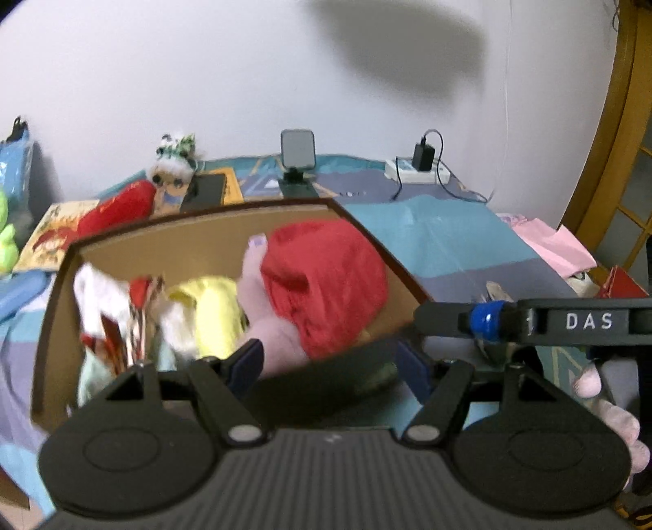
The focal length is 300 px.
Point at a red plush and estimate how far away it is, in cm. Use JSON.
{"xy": [324, 278], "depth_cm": 22.6}
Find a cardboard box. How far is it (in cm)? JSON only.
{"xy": [182, 247], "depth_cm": 30.3}
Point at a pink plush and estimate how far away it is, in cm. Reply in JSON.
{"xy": [277, 334], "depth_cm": 24.6}
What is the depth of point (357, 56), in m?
0.54
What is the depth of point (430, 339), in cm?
33.5
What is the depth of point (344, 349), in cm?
18.6
